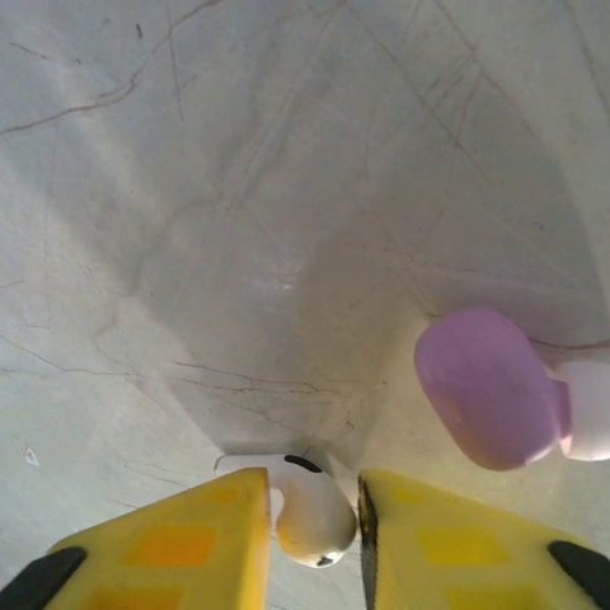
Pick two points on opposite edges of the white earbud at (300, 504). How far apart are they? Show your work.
Actual size ≈ 2.5 cm
Edges: (256, 455), (343, 553)
Size in pixels = √((343 − 256)² + (553 − 455)²) = 131 px
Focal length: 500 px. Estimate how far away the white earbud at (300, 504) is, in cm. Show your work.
Distance from the camera = focal length × actual size / size in pixels = 500 × 2.5 / 131 = 9.5 cm
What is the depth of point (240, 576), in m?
0.060
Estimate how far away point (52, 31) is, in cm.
7.0
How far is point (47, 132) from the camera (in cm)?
8.1
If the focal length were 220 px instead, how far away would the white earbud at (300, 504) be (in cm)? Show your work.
Distance from the camera = focal length × actual size / size in pixels = 220 × 2.5 / 131 = 4.2 cm
